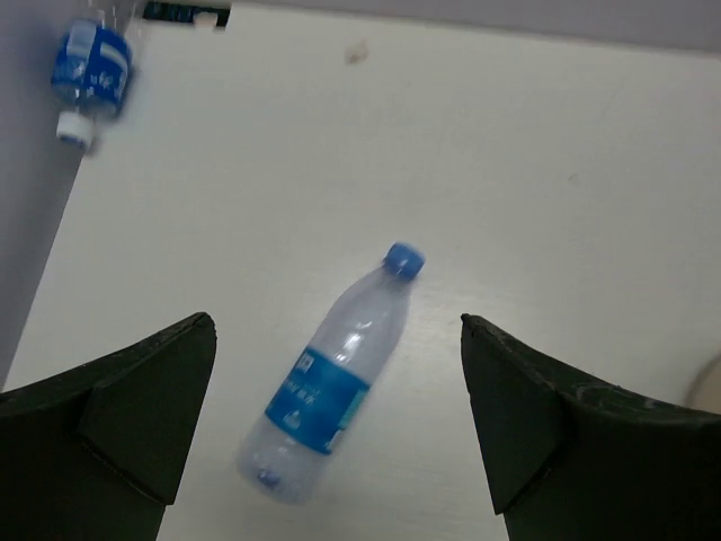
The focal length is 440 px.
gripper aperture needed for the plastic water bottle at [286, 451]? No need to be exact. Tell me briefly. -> Probably around 58mm.
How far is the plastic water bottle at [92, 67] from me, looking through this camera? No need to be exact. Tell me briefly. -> Around 422mm.
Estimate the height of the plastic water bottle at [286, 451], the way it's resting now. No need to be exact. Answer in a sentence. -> It stands 60mm high.
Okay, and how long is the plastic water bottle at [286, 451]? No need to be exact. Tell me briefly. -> About 225mm, I think.
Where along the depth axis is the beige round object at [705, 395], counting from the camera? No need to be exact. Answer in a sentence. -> Its depth is about 370mm.
